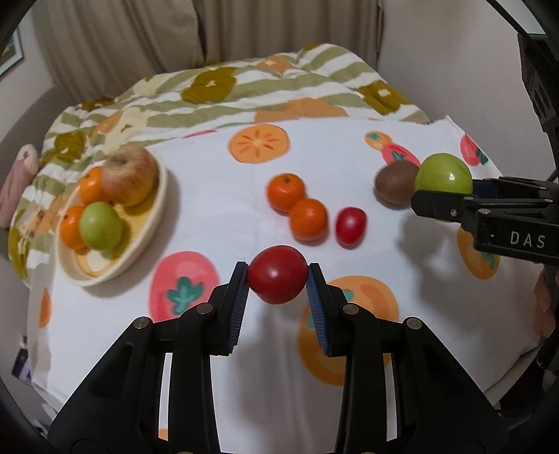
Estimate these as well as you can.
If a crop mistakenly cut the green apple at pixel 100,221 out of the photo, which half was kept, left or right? right
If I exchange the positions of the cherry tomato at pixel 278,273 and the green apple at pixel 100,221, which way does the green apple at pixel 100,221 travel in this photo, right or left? right
